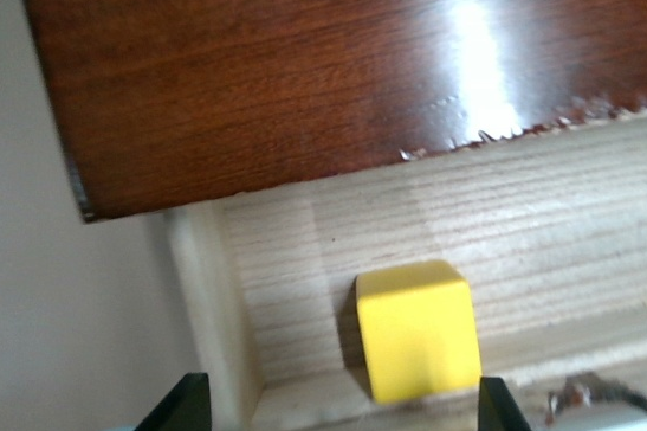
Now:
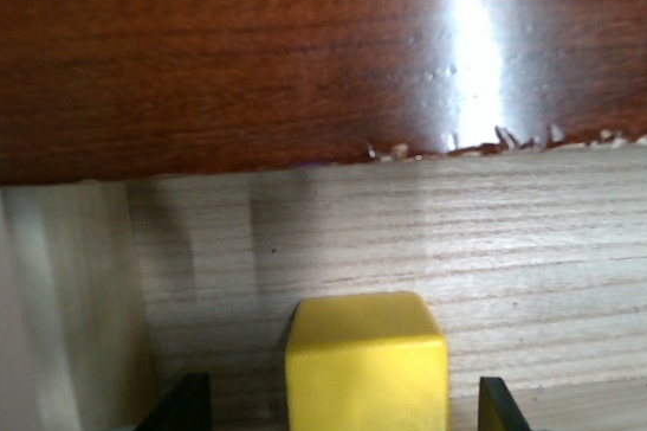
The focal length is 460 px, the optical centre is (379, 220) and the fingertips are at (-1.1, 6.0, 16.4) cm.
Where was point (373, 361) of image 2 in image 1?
[419, 302]
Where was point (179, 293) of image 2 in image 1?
[267, 279]
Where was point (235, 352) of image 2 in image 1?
[313, 319]
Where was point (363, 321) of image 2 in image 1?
[408, 278]
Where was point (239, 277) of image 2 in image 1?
[310, 262]
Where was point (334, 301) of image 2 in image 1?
[383, 271]
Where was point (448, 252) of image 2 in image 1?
[464, 226]
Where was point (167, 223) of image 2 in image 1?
[254, 228]
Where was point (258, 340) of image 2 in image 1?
[329, 309]
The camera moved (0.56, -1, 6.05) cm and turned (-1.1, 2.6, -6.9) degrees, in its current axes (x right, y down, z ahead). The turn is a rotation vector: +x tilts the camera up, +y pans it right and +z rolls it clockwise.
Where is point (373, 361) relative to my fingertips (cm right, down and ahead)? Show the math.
Match in image 1: (419, 302)
Lens distortion: small
Corrected for the turn = (419, 302) rotated by (1.1, -2.6, 6.9) degrees = (388, 296)
Parallax in y = 296 - 361 = -65 px
Pixels from centre = 296 - 220 = 76 px
Depth = (focal length * move down - pixels from centre * move ahead) / parallax = (460 * (-1) - 76 * 6.05) / (-65) = (-460 - 459.8) / (-65) = -919.8 / (-65) = 14.2 cm
Right of the camera = (x - centre x) * depth / focal length = (373 - 379) * 14.2 / 460 = -0.2 cm
Down from the camera = (y - centre y) * depth / focal length = (361 - 220) * 14.2 / 460 = 4.4 cm
From the fingertips = (right, down, depth) - fingertips = (-0.2, 4.4, 14.2) - (-1.1, 6.0, 16.4) = (0.9, -1.6, -2.2) cm
Between the fingers? no
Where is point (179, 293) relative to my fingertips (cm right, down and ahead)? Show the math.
Match in image 1: (267, 279)
Lens distortion: small
Corrected for the turn = (267, 279) rotated by (1.1, -2.6, 6.9) degrees = (239, 255)
Parallax in x = 239 - 179 = 60 px
Pixels from centre = 239 - 379 = -140 px
Depth = (focal length * move right - pixels from centre * move ahead) / parallax = (460 * 0.56 - (-140) * 6.05) / 60 = (257.6 - (-847)) / 60 = 1104.6 / 60 = 18.4 cm
Right of the camera = (x - centre x) * depth / focal length = (179 - 379) * 18.4 / 460 = -8.0 cm
Down from the camera = (y - centre y) * depth / focal length = (293 - 220) * 18.4 / 460 = 2.9 cm
From the fingertips = (right, down, depth) - fingertips = (-8.0, 2.9, 18.4) - (-1.1, 6.0, 16.4) = (-6.9, -3.1, 2.0) cm
Between the fingers? no
